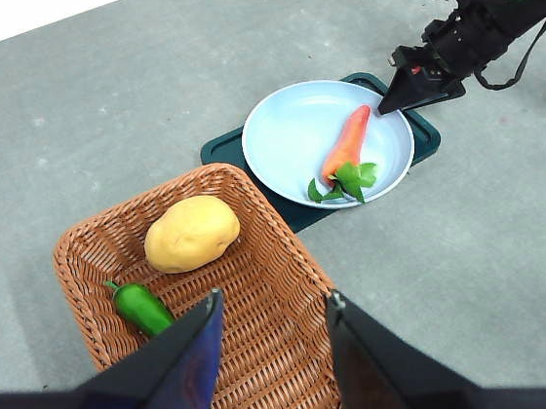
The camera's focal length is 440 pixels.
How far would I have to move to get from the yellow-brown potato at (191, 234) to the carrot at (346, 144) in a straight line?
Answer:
about 21.4 cm
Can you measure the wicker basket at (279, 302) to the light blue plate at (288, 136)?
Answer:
about 22.5 cm
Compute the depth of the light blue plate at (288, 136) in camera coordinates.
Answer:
about 56.2 cm
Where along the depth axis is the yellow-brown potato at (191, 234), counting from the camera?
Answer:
about 40.5 cm
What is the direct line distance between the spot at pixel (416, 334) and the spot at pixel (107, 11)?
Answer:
about 67.3 cm
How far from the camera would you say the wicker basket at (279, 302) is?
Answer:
about 43.1 cm
